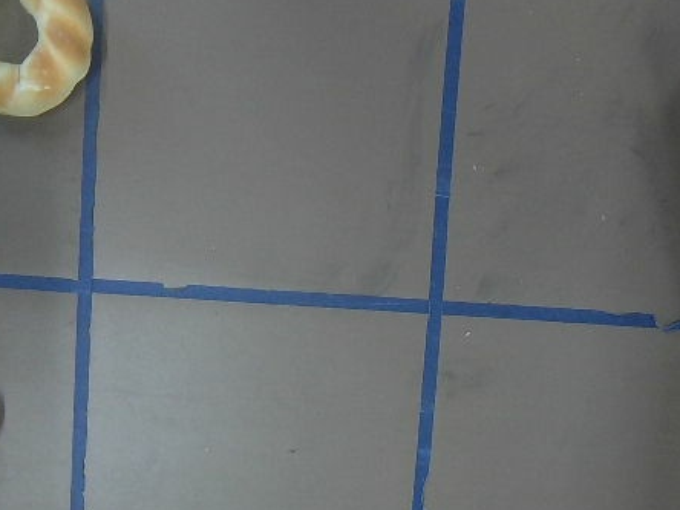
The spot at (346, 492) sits 50.0 centimeters from the camera.
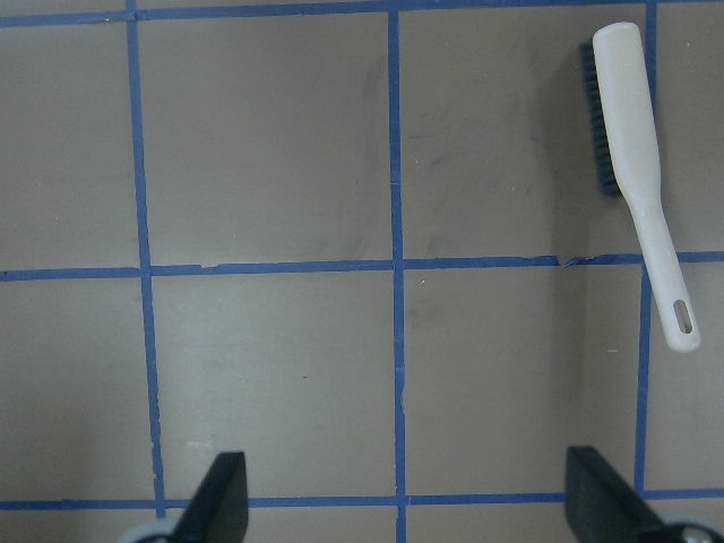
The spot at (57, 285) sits 51.1 centimeters from the camera.
